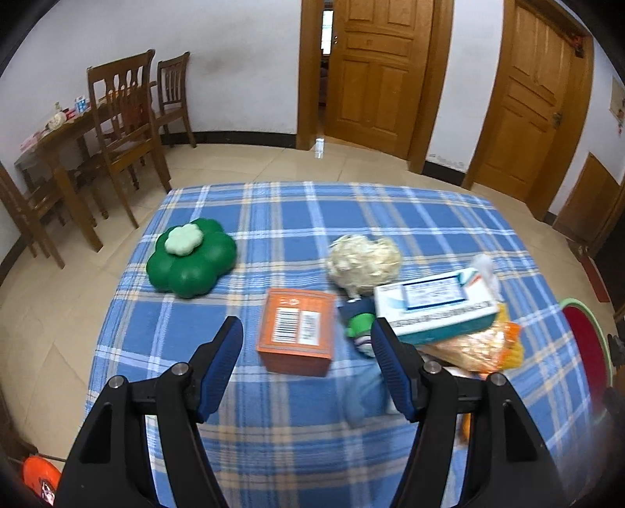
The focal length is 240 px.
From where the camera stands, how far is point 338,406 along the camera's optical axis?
5.80 inches

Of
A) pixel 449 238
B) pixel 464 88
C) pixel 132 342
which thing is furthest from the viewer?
pixel 464 88

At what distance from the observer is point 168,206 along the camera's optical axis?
0.980 ft

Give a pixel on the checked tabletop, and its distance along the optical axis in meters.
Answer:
(273,219), 0.281 meters

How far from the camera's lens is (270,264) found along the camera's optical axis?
0.235 m

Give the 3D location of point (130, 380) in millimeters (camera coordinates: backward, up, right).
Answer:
(-141, -103, -151)

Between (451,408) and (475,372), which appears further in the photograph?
(475,372)

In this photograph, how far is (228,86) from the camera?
1.448 metres

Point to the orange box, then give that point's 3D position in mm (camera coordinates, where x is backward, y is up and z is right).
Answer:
[295, 330], at (-135, -42, -8)

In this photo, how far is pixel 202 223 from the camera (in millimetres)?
235

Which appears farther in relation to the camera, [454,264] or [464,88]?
[464,88]

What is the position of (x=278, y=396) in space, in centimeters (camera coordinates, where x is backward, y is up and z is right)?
(-15.1, -9.8, -2.3)

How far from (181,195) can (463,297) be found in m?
0.371

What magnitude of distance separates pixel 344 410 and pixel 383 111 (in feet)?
6.585

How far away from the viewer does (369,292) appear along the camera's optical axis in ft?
0.643

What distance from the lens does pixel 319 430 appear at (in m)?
0.135

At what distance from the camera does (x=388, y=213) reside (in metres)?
0.301

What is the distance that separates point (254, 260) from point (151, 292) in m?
0.113

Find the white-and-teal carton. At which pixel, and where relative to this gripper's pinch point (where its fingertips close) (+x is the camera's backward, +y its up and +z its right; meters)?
(433, 309), offset (-0.018, 0.000, 0.086)

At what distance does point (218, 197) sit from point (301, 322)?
24.7 centimetres
